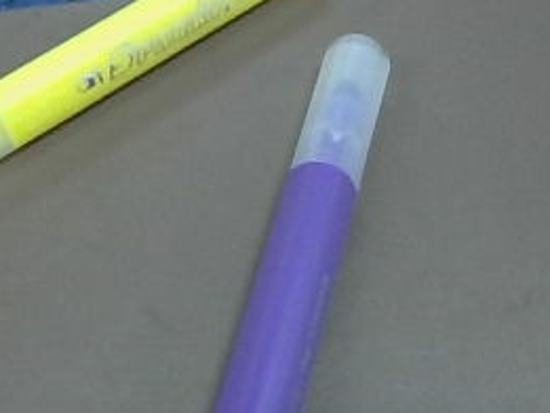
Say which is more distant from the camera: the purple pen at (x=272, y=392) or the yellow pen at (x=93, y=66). yellow pen
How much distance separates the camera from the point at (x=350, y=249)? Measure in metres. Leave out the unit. 0.205
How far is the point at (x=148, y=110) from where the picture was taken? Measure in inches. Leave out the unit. 8.7
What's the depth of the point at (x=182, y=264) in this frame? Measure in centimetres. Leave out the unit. 20.2
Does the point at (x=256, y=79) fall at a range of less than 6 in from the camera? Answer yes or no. no
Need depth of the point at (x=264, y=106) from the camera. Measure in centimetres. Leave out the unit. 22.2
